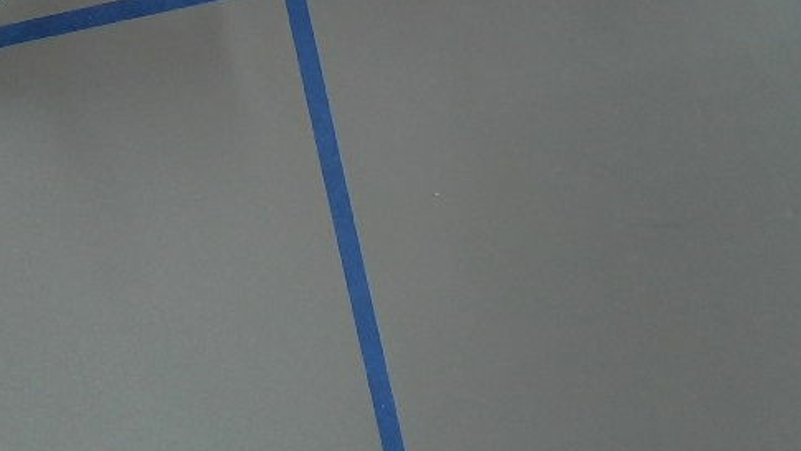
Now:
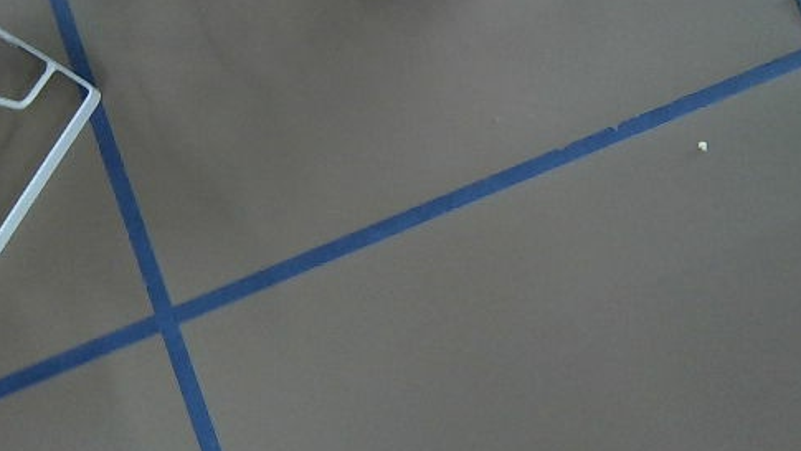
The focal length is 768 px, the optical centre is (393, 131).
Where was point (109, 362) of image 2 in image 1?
[221, 9]
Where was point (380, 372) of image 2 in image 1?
[520, 74]
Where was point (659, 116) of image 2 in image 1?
out of view
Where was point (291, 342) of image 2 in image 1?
[426, 24]
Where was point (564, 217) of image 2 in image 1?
out of view
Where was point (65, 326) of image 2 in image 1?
out of view
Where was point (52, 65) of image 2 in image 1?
out of view
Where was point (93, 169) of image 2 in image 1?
out of view
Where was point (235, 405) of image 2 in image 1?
[353, 81]
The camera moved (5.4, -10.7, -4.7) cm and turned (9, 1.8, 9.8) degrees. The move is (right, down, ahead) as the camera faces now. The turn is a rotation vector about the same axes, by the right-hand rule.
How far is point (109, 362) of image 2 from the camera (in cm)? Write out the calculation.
Match in image 1: (221, 9)
Lens distortion: small
With the camera's turn undone = (221, 9) rotated by (-9, -1.8, -9.8) degrees = (189, 163)
Shift in y = 163 − 362 = -199 px
Pixels from centre = 163 − 131 = 32 px
Depth = (focal length × move down − pixels from centre × move ahead) / shift = (768 × (-10.7) − 32 × (-4.7)) / (-199) = (-8217.6 − (-150.4)) / (-199) = -8067.2 / (-199) = 40.5 cm
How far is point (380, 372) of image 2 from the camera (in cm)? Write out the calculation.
Match in image 1: (520, 74)
Lens distortion: small
With the camera's turn undone = (520, 74) rotated by (-9, -1.8, -9.8) degrees = (494, 176)
Shift in y = 176 − 372 = -196 px
Pixels from centre = 176 − 131 = 45 px
Depth = (focal length × move down − pixels from centre × move ahead) / shift = (768 × (-10.7) − 45 × (-4.7)) / (-196) = (-8217.6 − (-211.5)) / (-196) = -8006.1 / (-196) = 40.8 cm
